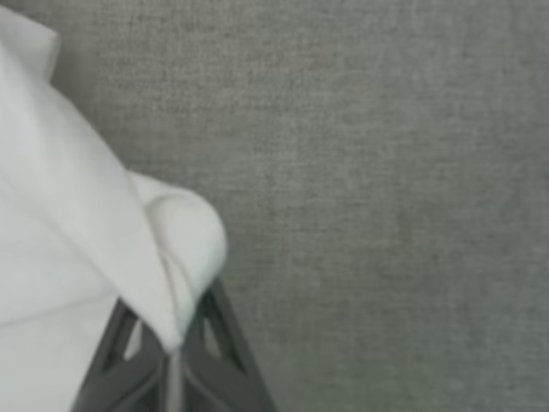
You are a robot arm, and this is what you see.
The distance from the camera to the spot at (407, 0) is 0.152 meters.
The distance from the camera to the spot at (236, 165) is 0.145 meters.
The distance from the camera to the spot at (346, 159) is 0.147 meters.
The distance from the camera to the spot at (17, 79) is 0.105 meters.
